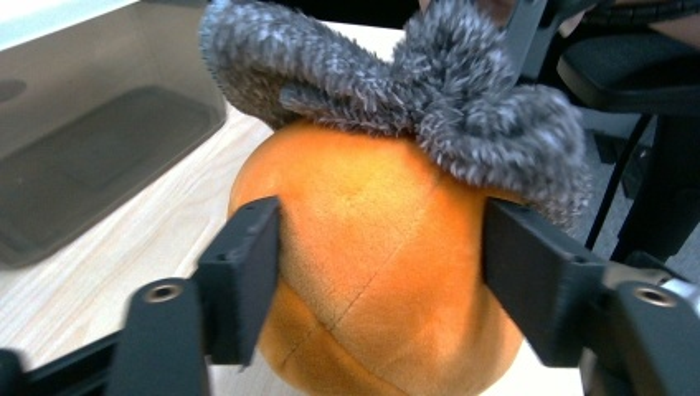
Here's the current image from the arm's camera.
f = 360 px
Input: Which is closer to the camera if you compare the spot at (342, 106) and the spot at (119, 220)?
Output: spot at (342, 106)
Input: depth of the spot at (458, 350)
[cm]
Output: 8.8
Input: i need the depth for the spot at (441, 136)
[cm]
Output: 8.3
